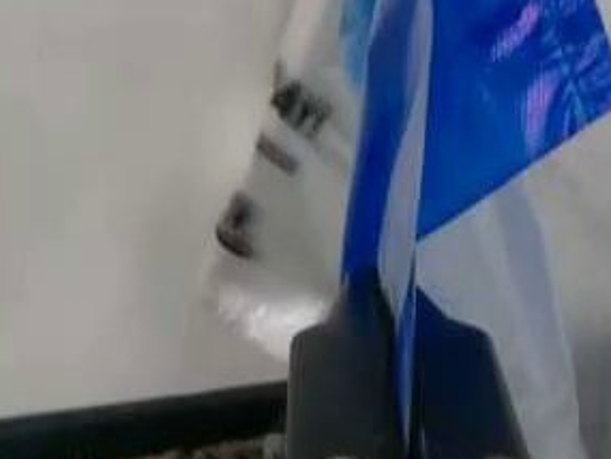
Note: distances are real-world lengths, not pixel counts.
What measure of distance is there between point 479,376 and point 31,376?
1.536ft

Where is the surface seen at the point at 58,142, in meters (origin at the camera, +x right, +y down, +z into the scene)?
(-0.144, -0.038, 0.418)

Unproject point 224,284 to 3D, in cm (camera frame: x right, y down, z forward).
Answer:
(-4.9, 2.6, 42.7)

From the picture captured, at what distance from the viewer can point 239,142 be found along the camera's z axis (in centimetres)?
45.3

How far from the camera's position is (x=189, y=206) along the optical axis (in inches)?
18.55

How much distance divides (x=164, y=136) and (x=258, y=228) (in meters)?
0.077

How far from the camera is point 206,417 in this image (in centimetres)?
60.4

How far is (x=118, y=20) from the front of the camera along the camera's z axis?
0.390m

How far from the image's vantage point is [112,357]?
1.729 feet

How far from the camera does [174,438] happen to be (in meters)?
0.603

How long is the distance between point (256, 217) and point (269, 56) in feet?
0.246

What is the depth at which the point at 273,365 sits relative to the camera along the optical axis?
58.7 cm

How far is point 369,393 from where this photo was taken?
104mm

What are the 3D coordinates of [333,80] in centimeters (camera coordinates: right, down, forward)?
(1.6, -5.9, 37.9)

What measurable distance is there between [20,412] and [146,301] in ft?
0.405

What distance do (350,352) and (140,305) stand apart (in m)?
0.418

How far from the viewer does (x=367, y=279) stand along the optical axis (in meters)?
0.128

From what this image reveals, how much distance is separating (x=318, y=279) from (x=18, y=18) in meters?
0.200
